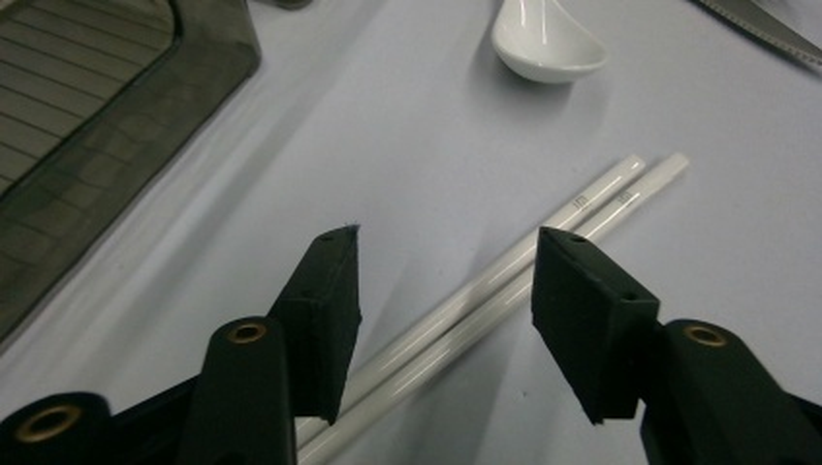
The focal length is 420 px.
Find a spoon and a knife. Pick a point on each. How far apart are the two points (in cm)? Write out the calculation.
Spoon: at (545, 47), depth: about 18.0 cm
Knife: at (774, 39), depth: about 18.5 cm
Offset in the image plane: about 10.3 cm
Depth offset = 18.5 - 18.0 = 0.5 cm
Total distance = sqrt(offset in the image plane^2 + depth offset^2) = sqrt(10.3^2 + 0.5^2) = 10.3 cm
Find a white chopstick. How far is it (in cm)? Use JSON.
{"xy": [481, 322], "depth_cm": 12.7}
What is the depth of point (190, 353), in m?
0.120
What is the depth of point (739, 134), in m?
0.166
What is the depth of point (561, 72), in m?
0.152
